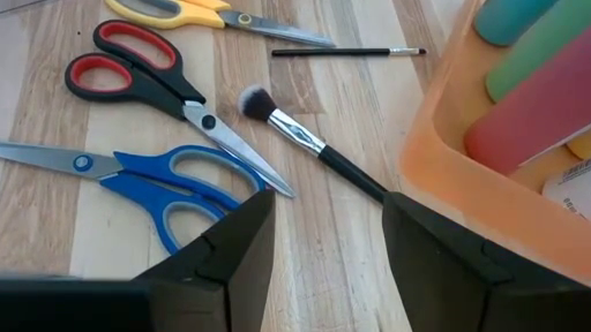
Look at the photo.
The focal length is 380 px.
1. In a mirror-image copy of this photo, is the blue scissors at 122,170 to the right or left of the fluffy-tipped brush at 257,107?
right
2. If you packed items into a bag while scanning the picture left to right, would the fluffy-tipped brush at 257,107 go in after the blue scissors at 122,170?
yes
